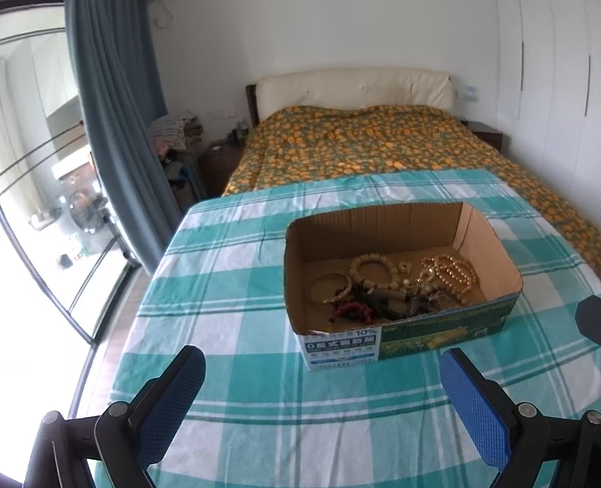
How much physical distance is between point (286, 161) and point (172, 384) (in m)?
1.729

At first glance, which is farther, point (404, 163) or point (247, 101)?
point (247, 101)

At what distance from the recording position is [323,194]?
673mm

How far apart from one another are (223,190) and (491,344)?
7.950 ft

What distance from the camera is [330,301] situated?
0.380 meters

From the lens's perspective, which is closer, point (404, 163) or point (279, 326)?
point (279, 326)

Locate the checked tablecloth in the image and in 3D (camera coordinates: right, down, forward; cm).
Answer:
(241, 286), at (-9.9, 7.0, 45.9)

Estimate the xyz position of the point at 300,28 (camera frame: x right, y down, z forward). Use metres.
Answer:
(-0.036, -1.782, 1.816)

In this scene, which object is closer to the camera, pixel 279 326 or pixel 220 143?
pixel 279 326

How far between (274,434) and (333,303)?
193 mm

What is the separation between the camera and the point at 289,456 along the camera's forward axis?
0.235 m

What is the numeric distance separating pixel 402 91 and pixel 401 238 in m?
2.094

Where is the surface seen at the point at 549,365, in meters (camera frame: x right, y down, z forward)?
(0.330, 0.154, 0.237)

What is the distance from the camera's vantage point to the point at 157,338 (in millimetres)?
392

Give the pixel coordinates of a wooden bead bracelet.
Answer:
(371, 267)

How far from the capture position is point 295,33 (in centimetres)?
184.7

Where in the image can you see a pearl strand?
(454, 275)

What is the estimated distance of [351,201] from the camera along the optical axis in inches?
24.49

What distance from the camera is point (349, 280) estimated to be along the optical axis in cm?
40.2

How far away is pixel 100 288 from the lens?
1.598 meters

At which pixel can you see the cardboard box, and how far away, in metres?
[488,241], 0.347 metres
